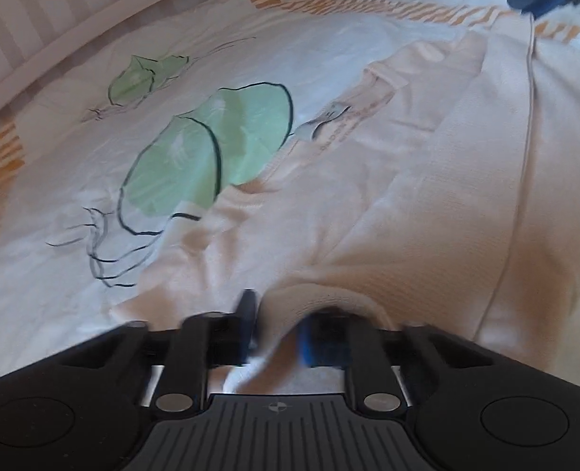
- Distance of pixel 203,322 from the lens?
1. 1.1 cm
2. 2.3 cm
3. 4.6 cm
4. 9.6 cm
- 4. 9.6 cm
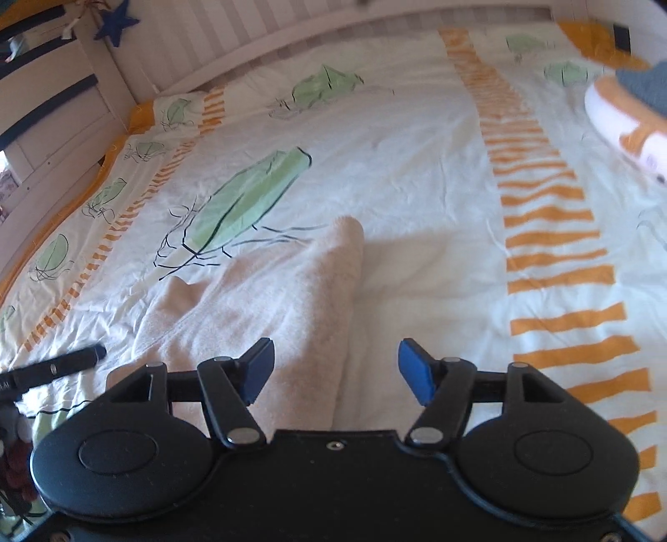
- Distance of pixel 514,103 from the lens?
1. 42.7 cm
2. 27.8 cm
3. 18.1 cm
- 1. 42.7 cm
